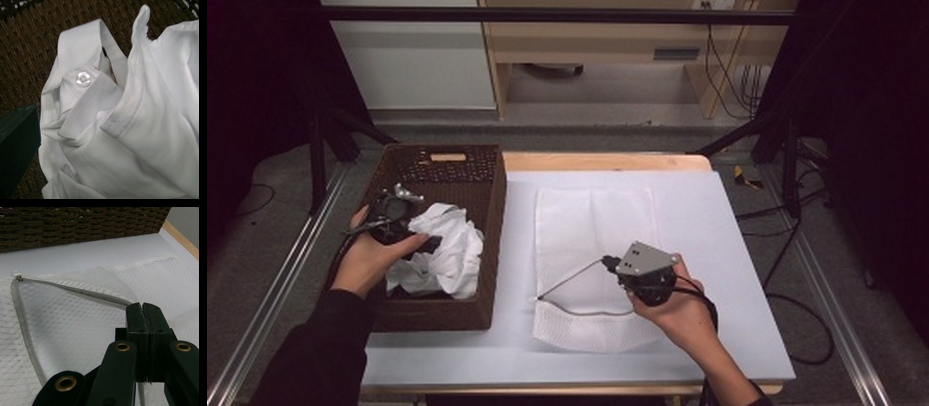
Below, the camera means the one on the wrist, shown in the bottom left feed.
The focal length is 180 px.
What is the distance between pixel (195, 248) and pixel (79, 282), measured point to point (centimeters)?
36.9 centimetres.
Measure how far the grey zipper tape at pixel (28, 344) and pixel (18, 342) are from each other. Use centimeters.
1.0 centimetres.
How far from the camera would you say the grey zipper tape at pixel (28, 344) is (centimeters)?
20.0 centimetres.
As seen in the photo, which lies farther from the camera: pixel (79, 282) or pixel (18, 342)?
Pixel (79, 282).
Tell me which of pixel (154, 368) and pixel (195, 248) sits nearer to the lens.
Pixel (154, 368).
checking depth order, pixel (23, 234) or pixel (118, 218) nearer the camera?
Pixel (23, 234).
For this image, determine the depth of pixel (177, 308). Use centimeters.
27.5 centimetres.
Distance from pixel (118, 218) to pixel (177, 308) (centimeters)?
19.1 centimetres.
